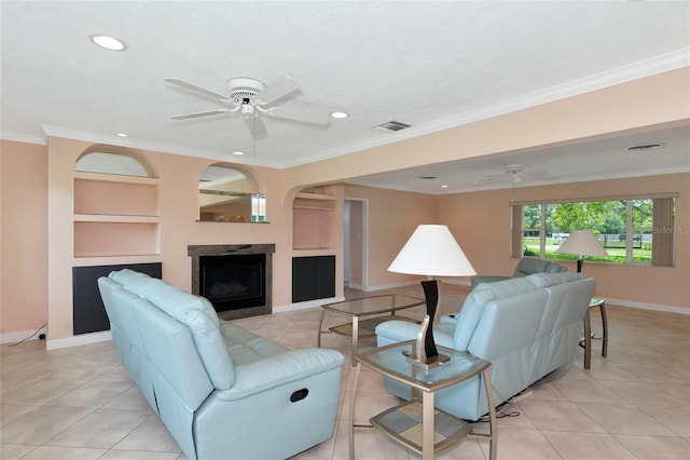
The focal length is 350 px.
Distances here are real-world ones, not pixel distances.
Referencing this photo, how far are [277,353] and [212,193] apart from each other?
10.9ft

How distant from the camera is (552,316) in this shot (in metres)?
2.70

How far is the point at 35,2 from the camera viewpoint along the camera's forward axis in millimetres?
1724

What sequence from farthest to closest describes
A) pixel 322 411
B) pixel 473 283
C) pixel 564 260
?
pixel 564 260 → pixel 473 283 → pixel 322 411

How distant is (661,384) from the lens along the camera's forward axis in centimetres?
304

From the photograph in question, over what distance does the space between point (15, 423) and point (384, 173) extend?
12.7ft

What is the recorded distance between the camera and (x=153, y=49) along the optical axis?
2137 mm

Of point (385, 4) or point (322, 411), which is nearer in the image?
point (385, 4)

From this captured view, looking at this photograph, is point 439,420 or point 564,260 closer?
point 439,420

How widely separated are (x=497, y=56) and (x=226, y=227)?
417 centimetres

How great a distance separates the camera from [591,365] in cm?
346

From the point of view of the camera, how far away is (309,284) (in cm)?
602

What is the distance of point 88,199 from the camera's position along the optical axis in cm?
441

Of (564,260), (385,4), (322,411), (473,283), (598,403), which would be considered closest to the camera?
(385,4)

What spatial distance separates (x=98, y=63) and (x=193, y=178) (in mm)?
2613

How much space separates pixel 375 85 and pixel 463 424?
2.39m

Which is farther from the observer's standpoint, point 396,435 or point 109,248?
point 109,248

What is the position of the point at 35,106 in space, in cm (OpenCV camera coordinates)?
(-282, -112, 317)

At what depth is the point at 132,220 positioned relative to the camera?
171 inches

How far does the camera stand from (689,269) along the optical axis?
5684 mm

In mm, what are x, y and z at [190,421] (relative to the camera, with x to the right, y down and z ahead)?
(-766, 948, 1727)

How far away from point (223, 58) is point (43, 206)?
3.69 metres

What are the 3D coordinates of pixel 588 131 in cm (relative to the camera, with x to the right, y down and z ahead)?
(178, -72, 255)
